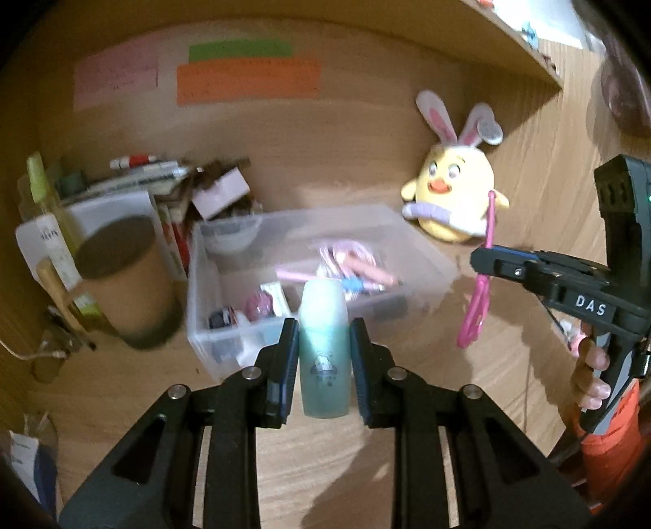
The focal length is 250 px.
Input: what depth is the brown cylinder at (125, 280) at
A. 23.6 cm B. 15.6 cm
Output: B
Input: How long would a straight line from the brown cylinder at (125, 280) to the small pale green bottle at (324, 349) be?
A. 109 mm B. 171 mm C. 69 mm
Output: B
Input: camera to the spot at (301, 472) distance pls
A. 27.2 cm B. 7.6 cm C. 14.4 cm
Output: C
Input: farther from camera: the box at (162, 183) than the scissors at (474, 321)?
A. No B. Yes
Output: B
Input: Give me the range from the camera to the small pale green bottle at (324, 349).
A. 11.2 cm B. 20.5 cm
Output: A
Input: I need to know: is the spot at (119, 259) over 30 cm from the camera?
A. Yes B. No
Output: B
